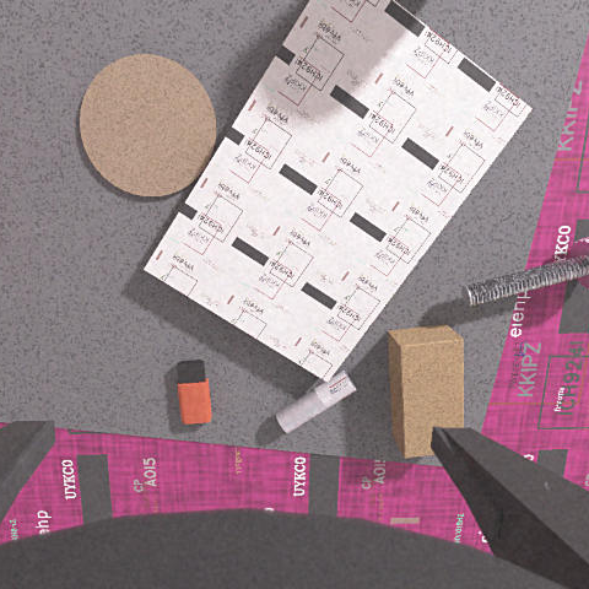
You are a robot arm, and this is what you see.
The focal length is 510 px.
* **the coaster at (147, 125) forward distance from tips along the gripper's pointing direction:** 25.9cm
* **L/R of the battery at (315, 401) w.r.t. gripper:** right
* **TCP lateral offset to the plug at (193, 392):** left by 4.3cm
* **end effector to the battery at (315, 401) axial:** 25.4cm
